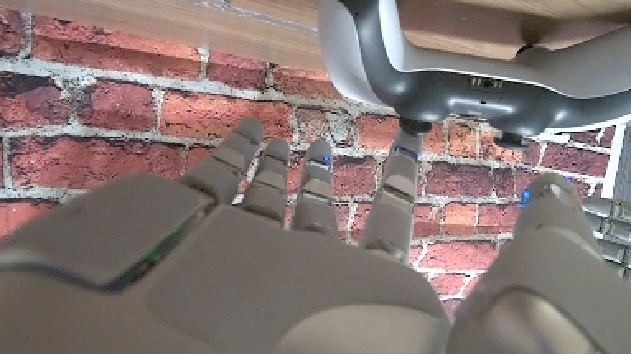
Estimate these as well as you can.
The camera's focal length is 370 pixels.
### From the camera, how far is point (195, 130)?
Around 519 mm

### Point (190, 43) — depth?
Around 474 mm

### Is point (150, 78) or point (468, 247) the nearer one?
Point (150, 78)

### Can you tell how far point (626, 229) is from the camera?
Around 325 mm

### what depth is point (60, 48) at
Around 455 mm

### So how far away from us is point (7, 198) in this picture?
Around 477 mm

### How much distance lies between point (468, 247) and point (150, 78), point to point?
Around 605 mm

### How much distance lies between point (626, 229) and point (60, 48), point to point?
Around 638 mm

